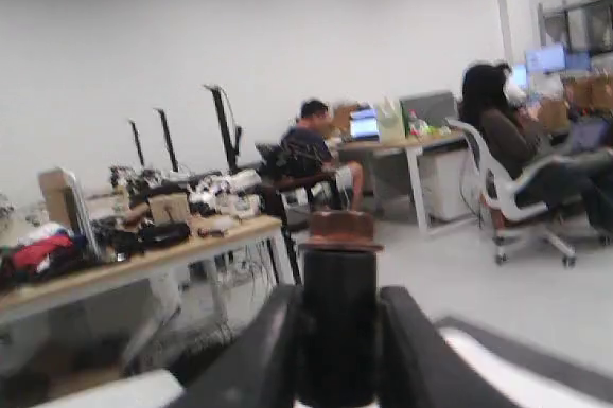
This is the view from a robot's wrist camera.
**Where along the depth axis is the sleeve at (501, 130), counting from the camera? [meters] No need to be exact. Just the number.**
2.79

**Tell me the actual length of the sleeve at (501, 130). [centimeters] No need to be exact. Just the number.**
35

